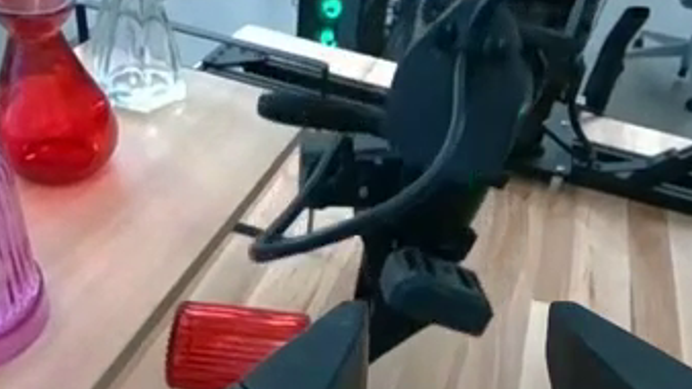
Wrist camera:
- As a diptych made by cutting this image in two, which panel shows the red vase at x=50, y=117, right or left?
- Left.
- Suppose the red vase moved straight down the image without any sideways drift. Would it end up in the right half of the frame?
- No.
